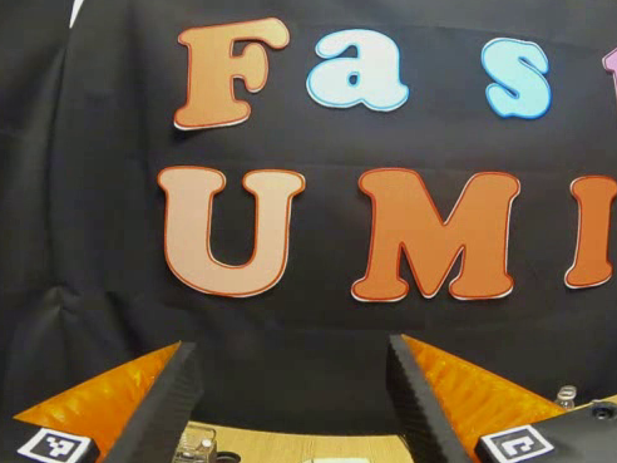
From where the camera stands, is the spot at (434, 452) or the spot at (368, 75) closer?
spot at (434, 452)
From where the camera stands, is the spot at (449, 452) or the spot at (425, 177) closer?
spot at (449, 452)
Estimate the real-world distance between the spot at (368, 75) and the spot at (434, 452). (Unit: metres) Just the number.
0.865
